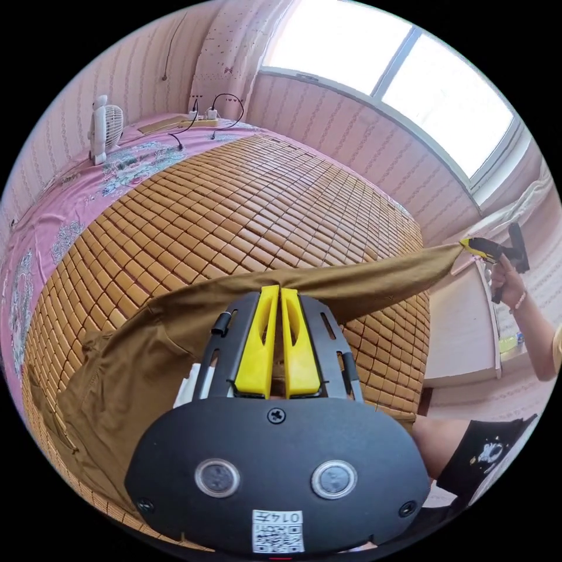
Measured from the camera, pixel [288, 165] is 502 mm away.
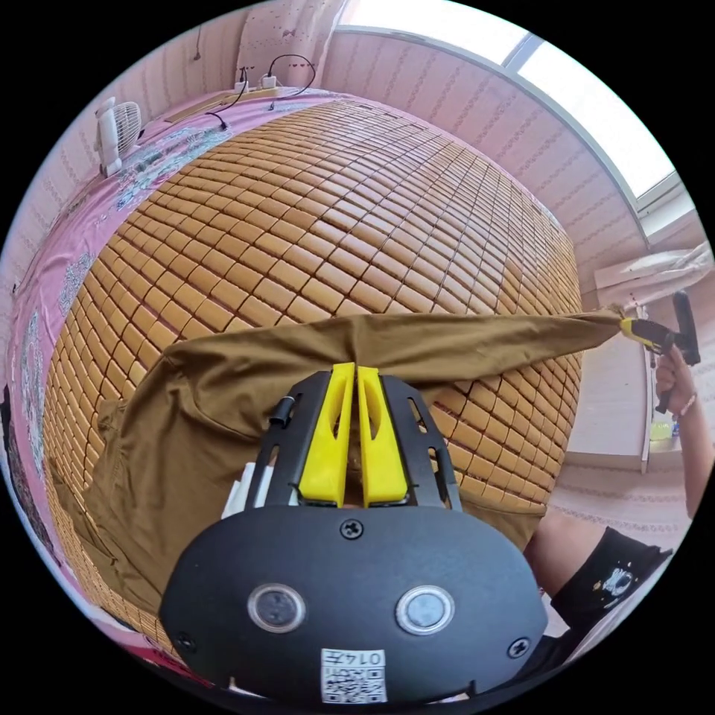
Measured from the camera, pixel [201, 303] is 185 mm away.
